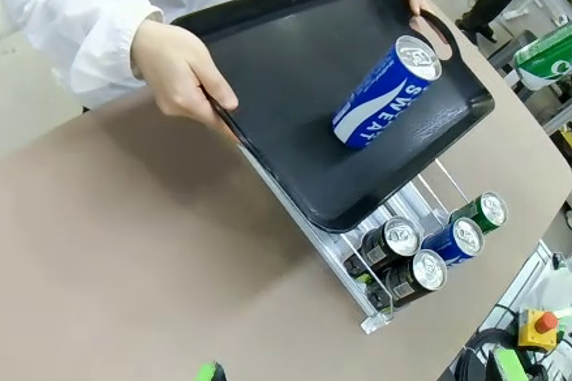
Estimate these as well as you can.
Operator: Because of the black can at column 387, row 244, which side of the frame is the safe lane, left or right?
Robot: Left.
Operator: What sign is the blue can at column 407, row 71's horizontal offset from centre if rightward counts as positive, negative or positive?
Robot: Positive.
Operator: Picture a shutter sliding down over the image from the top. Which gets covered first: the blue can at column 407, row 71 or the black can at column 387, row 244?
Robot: The blue can.
